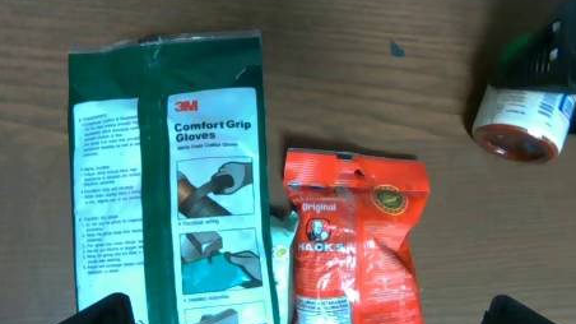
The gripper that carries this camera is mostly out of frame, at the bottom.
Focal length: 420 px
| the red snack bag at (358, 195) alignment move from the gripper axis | right: 1.5 in, then down: 3.0 in |
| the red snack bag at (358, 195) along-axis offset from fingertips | 7.6 in |
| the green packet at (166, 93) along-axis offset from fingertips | 8.1 in |
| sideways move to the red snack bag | right: 1.5 in |
